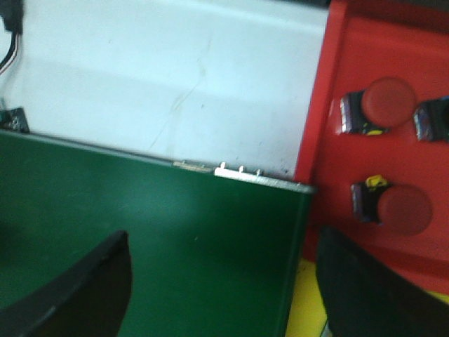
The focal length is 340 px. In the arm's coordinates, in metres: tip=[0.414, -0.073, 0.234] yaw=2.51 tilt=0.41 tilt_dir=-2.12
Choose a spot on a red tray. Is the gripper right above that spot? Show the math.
Red tray: at (376, 38)
Where the gripper would land: (236, 213)
Gap right in the picture: about 0.132 m
Gap up in the picture: about 0.153 m
Picture right, in the arm's axes = (cos(yaw), sin(yaw)) = (cos(2.51), sin(2.51)) = (-0.807, 0.590)
Picture up, in the arm's axes = (-sin(yaw), cos(yaw)) = (-0.590, -0.807)
Move = gap right * picture right + gap up * picture up = 0.132 * (-0.807, 0.590) + 0.153 * (-0.590, -0.807) = (-0.197, -0.046) m
Goal = tip + move = (0.414, -0.073) + (-0.197, -0.046) = (0.217, -0.119) m
Distance to move = sqrt((-0.197)^2 + (-0.046)^2) = 0.202 m
Lined up (within 0.02 m)? 0.202 >= 0.02, so no
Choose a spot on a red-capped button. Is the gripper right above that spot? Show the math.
Red-capped button: at (389, 100)
Where the gripper would land: (236, 213)
Gap right in the picture: about 0.110 m
Gap up in the picture: about 0.079 m
Picture right, in the arm's axes = (cos(yaw), sin(yaw)) = (cos(2.51), sin(2.51)) = (-0.807, 0.590)
Picture up, in the arm's axes = (-sin(yaw), cos(yaw)) = (-0.590, -0.807)
Move = gap right * picture right + gap up * picture up = 0.110 * (-0.807, 0.590) + 0.079 * (-0.590, -0.807) = (-0.135, 0.001) m
Goal = tip + move = (0.414, -0.073) + (-0.135, 0.001) = (0.279, -0.072) m
Distance to move = sqrt((-0.135)^2 + 0.001^2) = 0.135 m
Lined up (within 0.02 m)? 0.135 >= 0.02, so no
